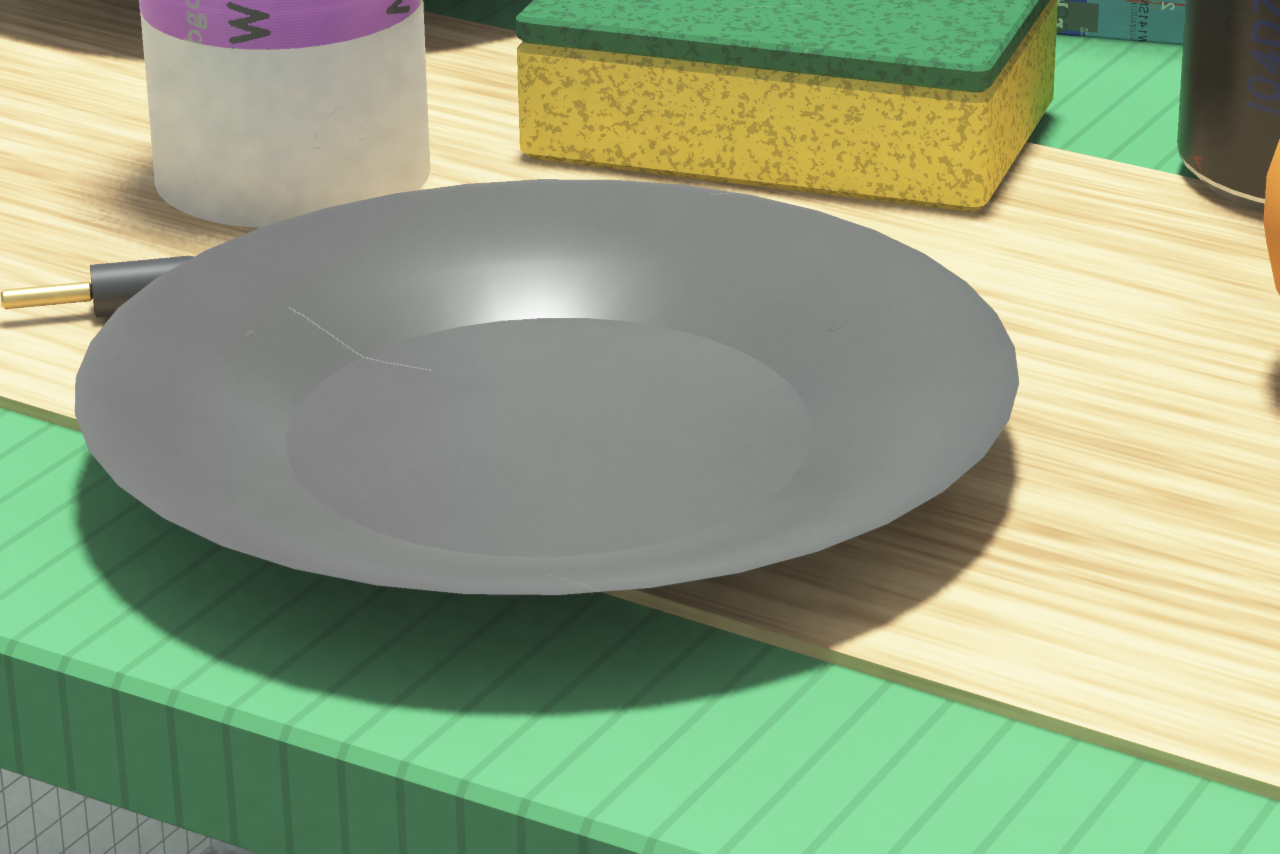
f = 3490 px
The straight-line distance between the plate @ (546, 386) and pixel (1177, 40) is 241 millimeters.
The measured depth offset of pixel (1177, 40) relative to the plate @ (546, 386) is 173 millimeters.
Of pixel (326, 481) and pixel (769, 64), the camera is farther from pixel (769, 64).
